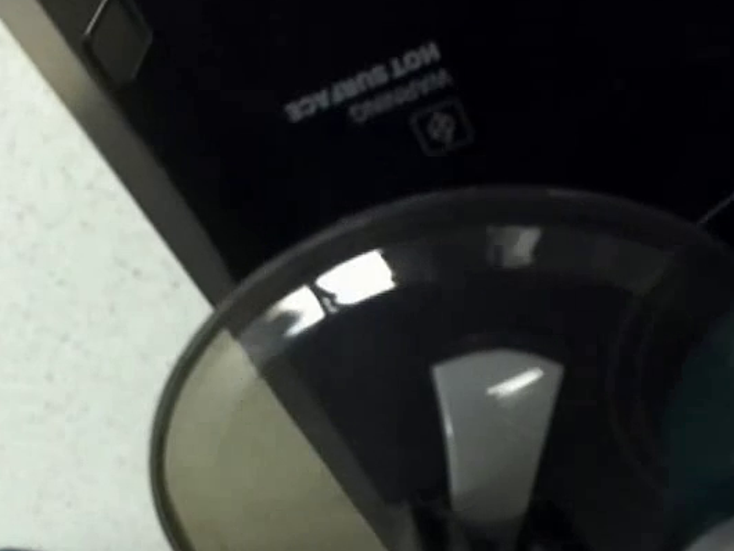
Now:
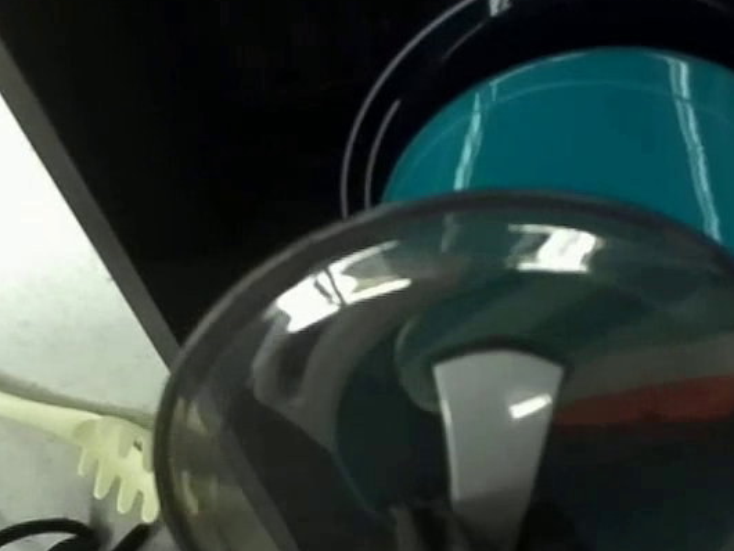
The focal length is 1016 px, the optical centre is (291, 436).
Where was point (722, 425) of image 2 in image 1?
moved
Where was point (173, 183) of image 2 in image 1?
hidden
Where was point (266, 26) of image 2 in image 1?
hidden
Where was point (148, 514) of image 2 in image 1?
out of view
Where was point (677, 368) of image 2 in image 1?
moved
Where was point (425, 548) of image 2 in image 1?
on the gripper
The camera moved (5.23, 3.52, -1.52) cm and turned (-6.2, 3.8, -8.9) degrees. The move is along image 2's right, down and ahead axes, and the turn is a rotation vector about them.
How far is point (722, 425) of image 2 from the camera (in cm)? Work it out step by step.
Same point in image 1: it moved, so can't triangulate
Estimated depth ≈ 16.5 cm
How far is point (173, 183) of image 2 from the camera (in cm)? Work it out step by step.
Same point in image 1: hidden, so can't triangulate
Estimated depth ≈ 28.5 cm
